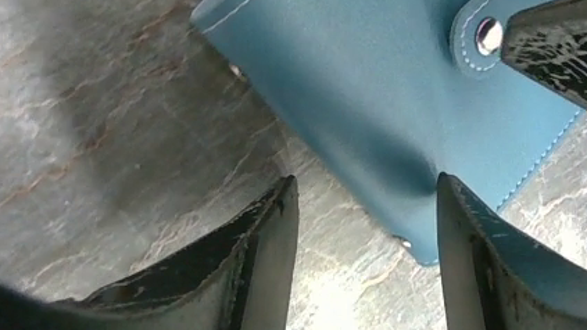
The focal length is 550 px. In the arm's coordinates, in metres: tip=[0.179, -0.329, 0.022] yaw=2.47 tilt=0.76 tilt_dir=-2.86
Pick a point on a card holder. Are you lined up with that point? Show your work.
Card holder: pixel (361, 22)
Spot straight below the gripper: (364, 194)
Error right in the picture ≈ -0.005 m
Error up in the picture ≈ 0.047 m
Picture right, in the arm's axes = (cos(yaw), sin(yaw)) = (cos(2.47), sin(2.47)) = (-0.783, 0.622)
Picture up, in the arm's axes = (-sin(yaw), cos(yaw)) = (-0.622, -0.783)
Move = error right * picture right + error up * picture up = -0.005 * (-0.783, 0.622) + 0.047 * (-0.622, -0.783) = (-0.025, -0.040) m
Target = tip + move = (0.179, -0.329) + (-0.025, -0.040) = (0.154, -0.369) m
Distance to move = sqrt((-0.025)^2 + (-0.040)^2) = 0.047 m
Lined up (within 0.02 m)? 0.047 >= 0.02, so no
